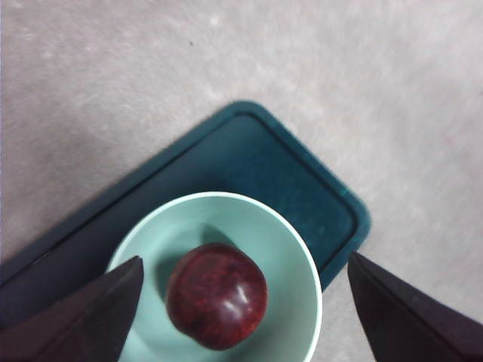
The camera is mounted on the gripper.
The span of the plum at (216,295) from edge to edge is 60 millimeters.
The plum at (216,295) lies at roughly 195 millimeters from the camera.
